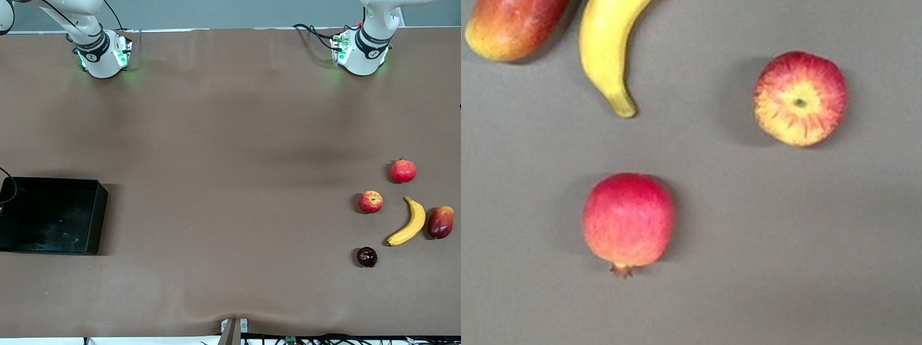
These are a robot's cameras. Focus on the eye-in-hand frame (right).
The span of the small red-and-yellow streaked apple at (798, 99) from edge to edge is 7.3cm.
